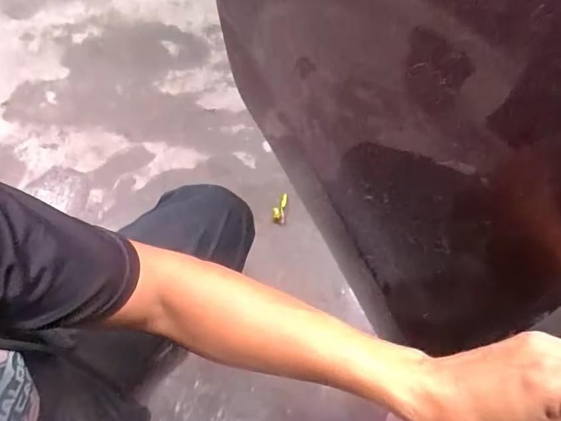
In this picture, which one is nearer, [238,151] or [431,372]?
[431,372]

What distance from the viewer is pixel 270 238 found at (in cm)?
110.8

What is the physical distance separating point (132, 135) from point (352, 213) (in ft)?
3.266

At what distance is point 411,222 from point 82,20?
165.1 centimetres

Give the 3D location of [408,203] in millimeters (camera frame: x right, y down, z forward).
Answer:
(146, -8, 446)

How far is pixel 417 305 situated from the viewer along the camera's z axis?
47.5 cm

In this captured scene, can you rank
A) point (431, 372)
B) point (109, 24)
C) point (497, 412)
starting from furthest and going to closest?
point (109, 24), point (431, 372), point (497, 412)

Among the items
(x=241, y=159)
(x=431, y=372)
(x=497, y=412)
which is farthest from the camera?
(x=241, y=159)

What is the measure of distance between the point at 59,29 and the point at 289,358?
5.170 feet

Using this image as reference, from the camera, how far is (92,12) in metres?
1.592

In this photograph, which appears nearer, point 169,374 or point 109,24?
point 169,374

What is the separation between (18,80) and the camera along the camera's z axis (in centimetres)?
130.7

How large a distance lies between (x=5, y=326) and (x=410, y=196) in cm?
38.5

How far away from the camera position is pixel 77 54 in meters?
1.423

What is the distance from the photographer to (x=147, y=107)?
137.8 cm

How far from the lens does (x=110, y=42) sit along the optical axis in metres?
1.516

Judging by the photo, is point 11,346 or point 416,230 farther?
point 416,230

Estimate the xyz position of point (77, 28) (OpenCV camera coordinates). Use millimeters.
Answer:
(-806, -723, 1558)

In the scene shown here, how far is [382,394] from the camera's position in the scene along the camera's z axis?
28.6cm

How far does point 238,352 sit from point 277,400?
22.29 inches

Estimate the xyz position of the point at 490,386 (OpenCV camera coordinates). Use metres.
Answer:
(0.131, 0.110, 0.246)

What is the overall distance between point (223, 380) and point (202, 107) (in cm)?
90.9

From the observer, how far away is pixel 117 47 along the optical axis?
151.3 centimetres
